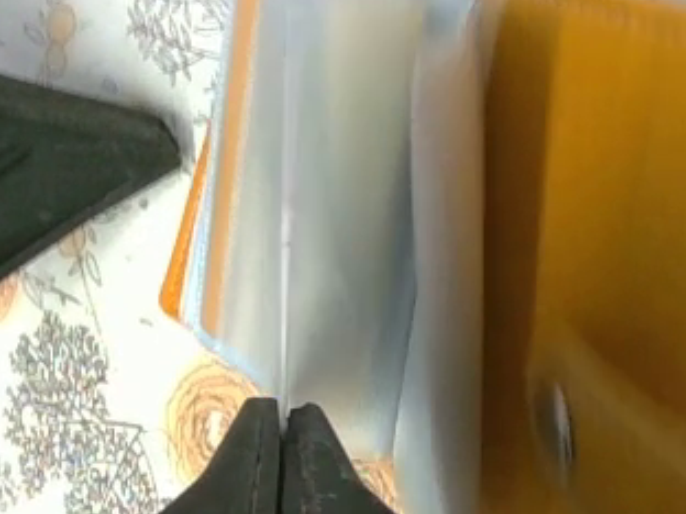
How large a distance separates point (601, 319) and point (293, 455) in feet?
0.215

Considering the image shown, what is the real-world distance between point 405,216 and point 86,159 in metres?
0.112

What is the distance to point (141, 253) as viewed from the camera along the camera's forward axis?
253 millimetres

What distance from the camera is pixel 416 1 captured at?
0.147 m

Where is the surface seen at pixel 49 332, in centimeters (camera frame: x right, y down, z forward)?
(-8.7, 2.3, 27.6)

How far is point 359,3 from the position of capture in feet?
0.485

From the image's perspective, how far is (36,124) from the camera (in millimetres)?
226

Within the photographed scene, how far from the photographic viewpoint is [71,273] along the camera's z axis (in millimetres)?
271

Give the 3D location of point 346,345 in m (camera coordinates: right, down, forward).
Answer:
(0.000, 0.014, 0.151)

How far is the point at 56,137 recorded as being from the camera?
0.229m

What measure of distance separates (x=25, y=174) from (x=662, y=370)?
0.511 ft

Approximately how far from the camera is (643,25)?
14.9 centimetres

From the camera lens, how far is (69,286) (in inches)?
10.69

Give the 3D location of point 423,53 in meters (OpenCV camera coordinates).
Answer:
(0.012, -0.030, 0.144)

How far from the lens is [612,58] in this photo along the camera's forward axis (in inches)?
5.92

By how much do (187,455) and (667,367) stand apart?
134 mm
